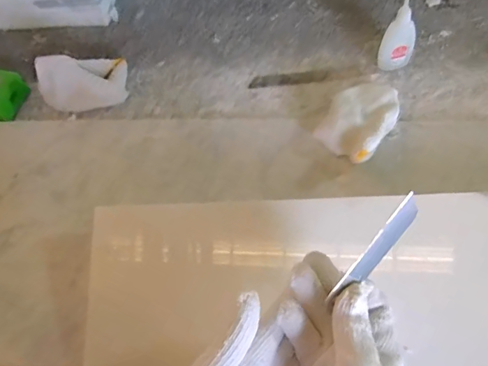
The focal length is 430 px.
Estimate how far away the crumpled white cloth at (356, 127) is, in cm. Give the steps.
Endpoints: (384, 82), (336, 154)
Real span ≈ 10.2 cm
Span in the image = √((384 - 336)² + (154 - 82)²) = 87 px
Distance from the camera = focal length · real span / span in the image = 430 · 10.2 / 87 = 50.4 cm
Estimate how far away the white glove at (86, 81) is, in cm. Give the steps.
Endpoints: (37, 84), (126, 84)
Real span ≈ 11.4 cm
Span in the image = 126 - 37 = 89 px
Distance from the camera = focal length · real span / span in the image = 430 · 11.4 / 89 = 55.1 cm
